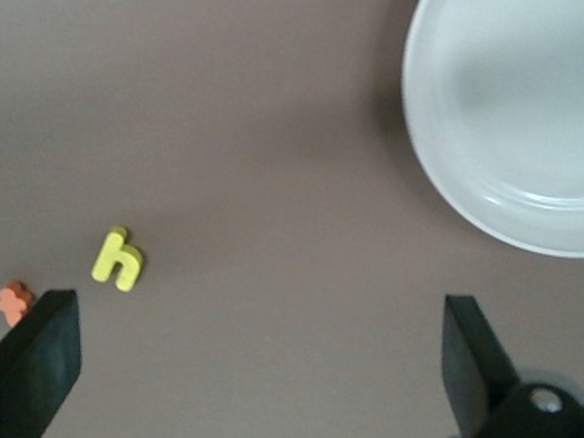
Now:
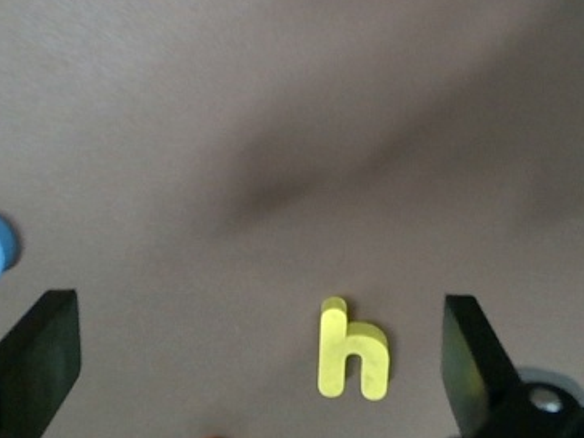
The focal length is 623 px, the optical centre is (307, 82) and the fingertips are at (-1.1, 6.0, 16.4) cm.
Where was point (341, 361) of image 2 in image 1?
[111, 263]
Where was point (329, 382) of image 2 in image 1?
[99, 272]
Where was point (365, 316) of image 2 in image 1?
[134, 242]
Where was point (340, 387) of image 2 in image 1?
[105, 277]
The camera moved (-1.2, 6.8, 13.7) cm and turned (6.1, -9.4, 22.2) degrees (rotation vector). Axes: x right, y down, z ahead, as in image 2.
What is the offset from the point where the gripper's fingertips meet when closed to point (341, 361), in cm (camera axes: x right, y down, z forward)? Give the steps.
In image 1: (111, 263)
Lens distortion: small
Without the rotation = (111, 263) rotated by (-6.1, 9.4, -22.2) degrees = (306, 373)
Shift in x = 306 - 341 = -35 px
Pixels from centre = 306 - 307 = -1 px
Depth = (focal length * move right - pixels from centre * move ahead) / shift = (623 * (-1.2) - (-1) * 13.7) / (-35) = (-747.6 - (-13.7)) / (-35) = -733.9 / (-35) = 21.0 cm
Right of the camera = (x - centre x) * depth / focal length = (341 - 307) * 21.0 / 623 = 1.1 cm
Down from the camera = (y - centre y) * depth / focal length = (361 - 82) * 21.0 / 623 = 9.4 cm
From the fingertips = (right, down, depth) - fingertips = (1.1, 9.4, 21.0) - (-1.1, 6.0, 16.4) = (2.2, 3.4, 4.6) cm
Would the fingertips close on that exact spot? no
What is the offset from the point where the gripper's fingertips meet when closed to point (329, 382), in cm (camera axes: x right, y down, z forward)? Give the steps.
In image 1: (99, 272)
Lens distortion: small
Without the rotation = (99, 272) rotated by (-6.1, 9.4, -22.2) degrees = (298, 386)
Shift in x = 298 - 329 = -31 px
Pixels from centre = 298 - 307 = -9 px
Depth = (focal length * move right - pixels from centre * move ahead) / shift = (623 * (-1.2) - (-9) * 13.7) / (-31) = (-747.6 - (-123.3)) / (-31) = -624.3 / (-31) = 20.1 cm
Right of the camera = (x - centre x) * depth / focal length = (329 - 307) * 20.1 / 623 = 0.7 cm
Down from the camera = (y - centre y) * depth / focal length = (382 - 82) * 20.1 / 623 = 9.7 cm
From the fingertips = (right, down, depth) - fingertips = (0.7, 9.7, 20.1) - (-1.1, 6.0, 16.4) = (1.8, 3.7, 3.7) cm
Would the fingertips close on that exact spot? no
